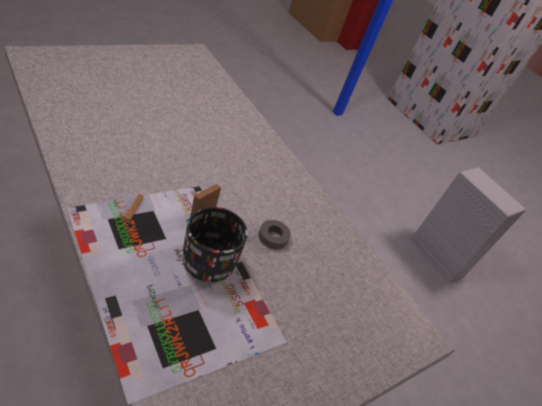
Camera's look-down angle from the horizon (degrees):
42°
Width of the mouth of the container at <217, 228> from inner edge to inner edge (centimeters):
9.9 cm
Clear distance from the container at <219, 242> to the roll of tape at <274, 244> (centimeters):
6.9 cm
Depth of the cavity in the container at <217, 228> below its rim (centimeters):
8.7 cm
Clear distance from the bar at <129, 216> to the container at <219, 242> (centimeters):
12.0 cm
